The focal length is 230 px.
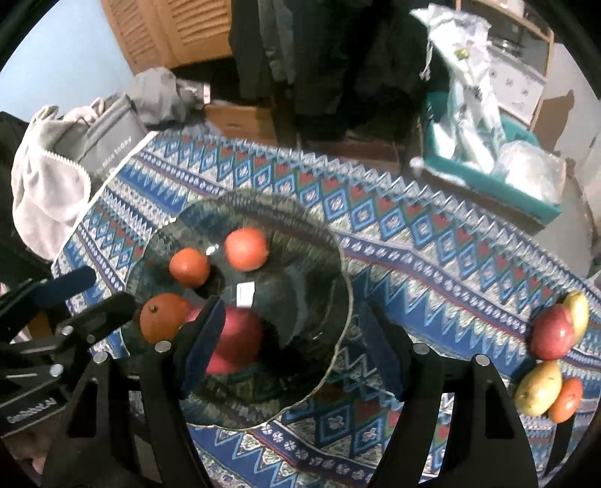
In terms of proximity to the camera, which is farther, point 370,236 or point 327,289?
point 370,236

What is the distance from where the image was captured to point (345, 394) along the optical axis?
0.162 metres

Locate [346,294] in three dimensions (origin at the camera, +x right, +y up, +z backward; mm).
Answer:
(43, -40, -172)

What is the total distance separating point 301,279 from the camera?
0.226 meters

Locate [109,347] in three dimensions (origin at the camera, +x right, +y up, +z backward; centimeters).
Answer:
(-24.0, -13.9, -21.3)

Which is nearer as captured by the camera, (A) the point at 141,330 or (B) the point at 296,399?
(B) the point at 296,399

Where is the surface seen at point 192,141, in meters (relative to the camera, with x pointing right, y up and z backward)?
(-0.179, 0.185, -0.368)

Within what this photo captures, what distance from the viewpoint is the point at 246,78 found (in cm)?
47.3

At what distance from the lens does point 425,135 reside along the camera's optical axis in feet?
1.187

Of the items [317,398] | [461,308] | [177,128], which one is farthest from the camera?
[177,128]

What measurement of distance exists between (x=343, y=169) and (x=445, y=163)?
0.201 m

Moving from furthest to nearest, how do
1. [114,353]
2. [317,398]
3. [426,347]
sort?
[114,353] > [317,398] > [426,347]

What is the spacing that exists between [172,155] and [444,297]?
1.521 ft

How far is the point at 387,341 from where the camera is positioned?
0.078 meters

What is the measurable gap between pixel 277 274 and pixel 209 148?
9.79 inches

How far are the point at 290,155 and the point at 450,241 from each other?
0.235 m

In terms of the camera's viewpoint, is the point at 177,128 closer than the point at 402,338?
No

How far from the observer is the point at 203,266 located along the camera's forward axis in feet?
0.789

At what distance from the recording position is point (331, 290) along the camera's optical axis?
189 mm

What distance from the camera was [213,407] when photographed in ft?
0.587

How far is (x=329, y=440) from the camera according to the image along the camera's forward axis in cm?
14.0

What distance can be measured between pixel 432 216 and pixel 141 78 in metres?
0.925

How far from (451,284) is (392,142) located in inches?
21.65
